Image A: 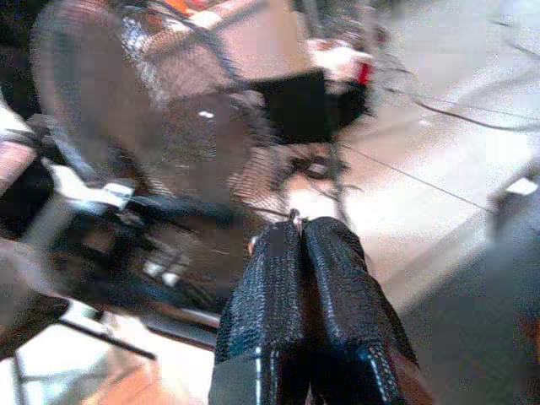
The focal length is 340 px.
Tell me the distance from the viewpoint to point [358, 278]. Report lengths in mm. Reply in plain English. Its depth is about 68 mm.
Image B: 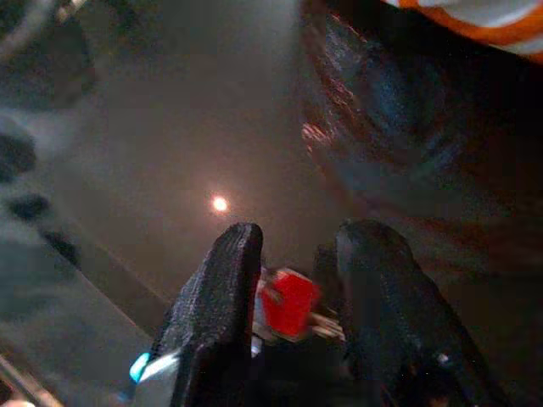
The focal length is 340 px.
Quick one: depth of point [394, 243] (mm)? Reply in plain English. Close to 81 mm.
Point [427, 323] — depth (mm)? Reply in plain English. About 61 mm from the camera.
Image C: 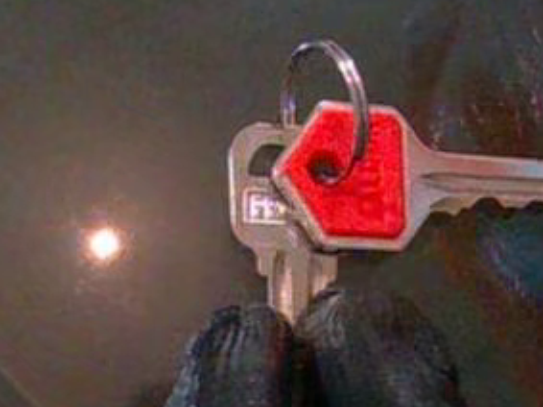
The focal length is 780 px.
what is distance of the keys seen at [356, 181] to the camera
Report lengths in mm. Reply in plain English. About 116 mm.
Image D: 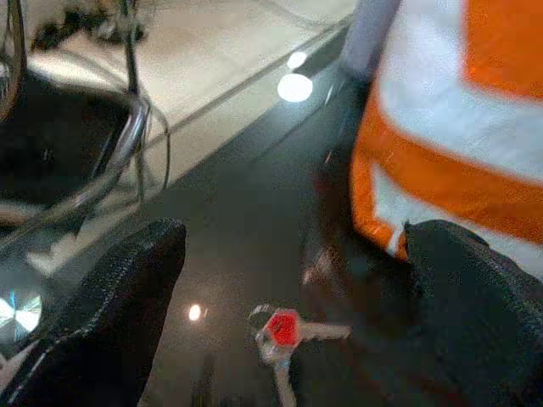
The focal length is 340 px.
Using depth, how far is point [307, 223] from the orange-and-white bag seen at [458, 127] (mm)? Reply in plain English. Straight line: 124 mm.
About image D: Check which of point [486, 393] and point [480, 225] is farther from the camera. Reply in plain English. Point [480, 225] is the more distant one.
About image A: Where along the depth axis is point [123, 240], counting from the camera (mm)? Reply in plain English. Estimated at 187 mm.
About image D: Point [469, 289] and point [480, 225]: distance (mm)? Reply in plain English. They're about 111 mm apart.
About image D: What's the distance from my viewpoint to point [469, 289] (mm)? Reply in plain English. Its depth is about 74 mm.
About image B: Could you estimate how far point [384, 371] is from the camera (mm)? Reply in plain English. The depth is 63 mm.
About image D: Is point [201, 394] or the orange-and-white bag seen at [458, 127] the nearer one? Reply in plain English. The orange-and-white bag seen at [458, 127] is nearer.
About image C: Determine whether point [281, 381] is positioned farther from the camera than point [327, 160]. nope
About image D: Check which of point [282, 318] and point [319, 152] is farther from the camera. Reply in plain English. The more distant is point [319, 152].
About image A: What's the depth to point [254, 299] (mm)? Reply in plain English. It's 62 mm away.
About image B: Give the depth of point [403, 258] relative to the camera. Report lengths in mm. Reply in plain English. 75 mm from the camera.
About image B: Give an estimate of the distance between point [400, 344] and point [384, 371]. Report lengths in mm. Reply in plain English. roughly 7 mm
